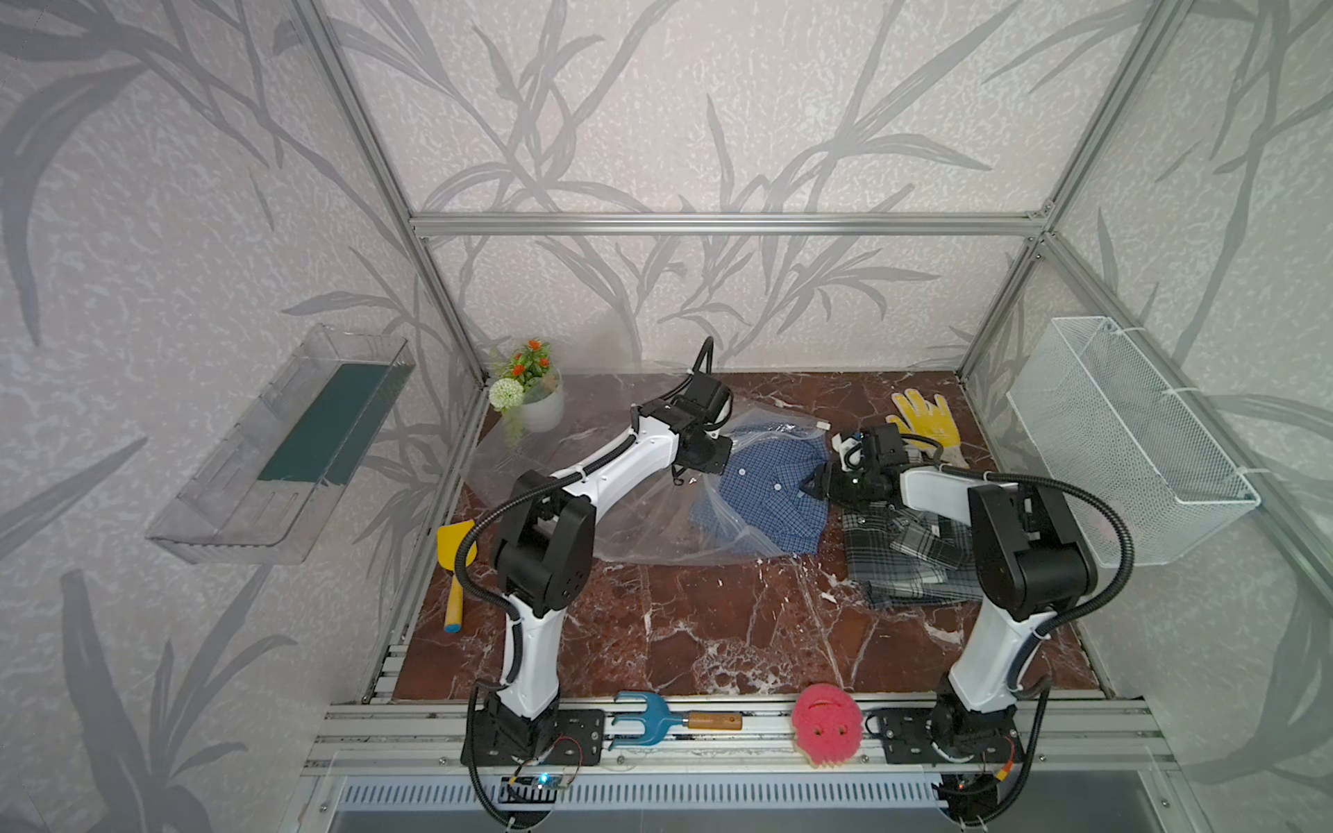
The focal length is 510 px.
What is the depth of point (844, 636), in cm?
84.9
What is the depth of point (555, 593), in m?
0.52
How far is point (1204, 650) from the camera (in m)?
0.69
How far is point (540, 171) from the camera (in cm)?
90.5
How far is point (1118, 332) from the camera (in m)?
0.78
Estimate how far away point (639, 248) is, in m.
1.02
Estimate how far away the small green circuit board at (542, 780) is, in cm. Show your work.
Physical size ≈ 7.5 cm
Edges: (515, 780), (568, 780)
Size in pixels = 568 − 515 = 53 px
Distance = focal length × physical size ÷ size in pixels = 510 × 7.5 ÷ 53 = 72.2 cm
